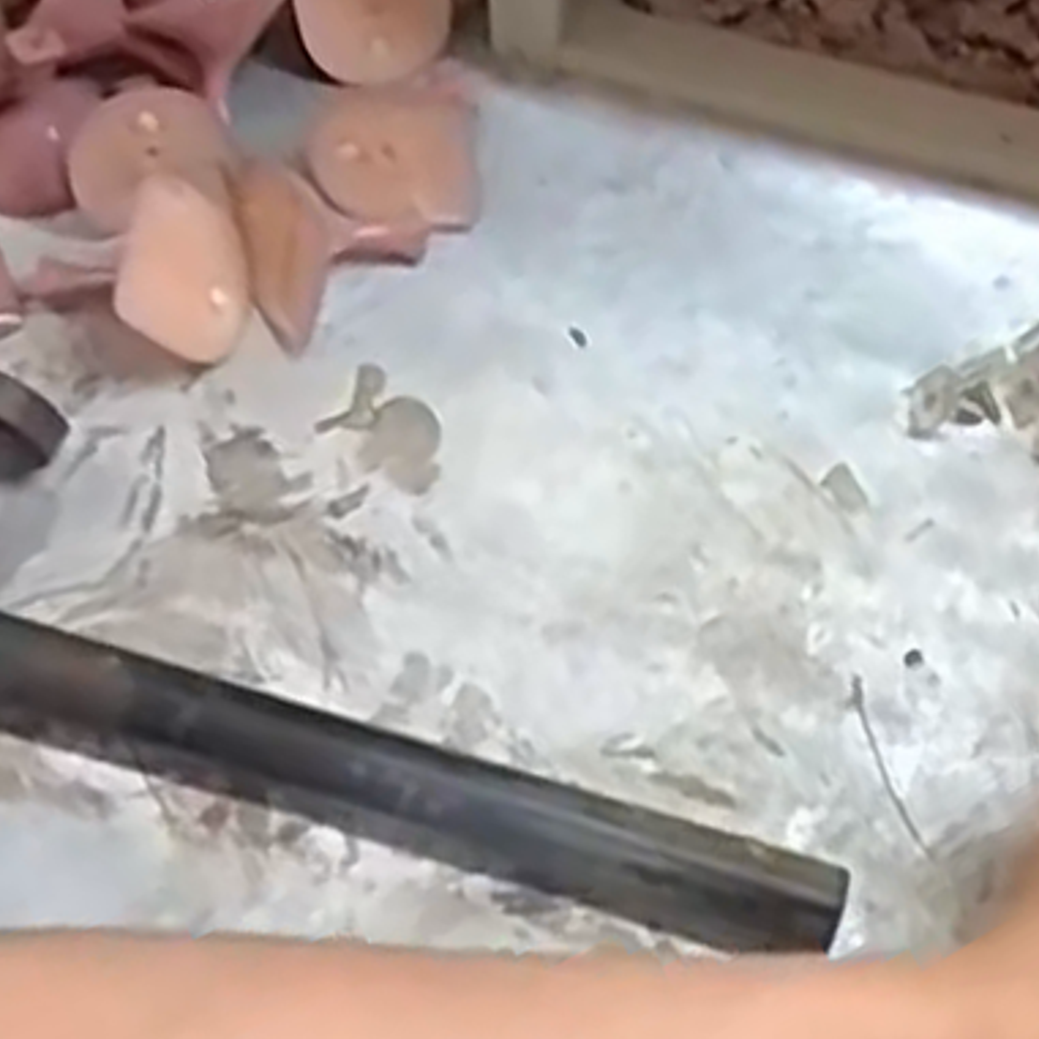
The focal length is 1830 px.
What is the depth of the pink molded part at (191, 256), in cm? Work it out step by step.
Edges: (182, 175), (182, 360)
Physical size ≈ 5.1 cm
Size in pixels = 360 - 175 = 185 px
Depth = focal length × physical size / size in pixels = 1830 × 5.1 / 185 = 50.4 cm
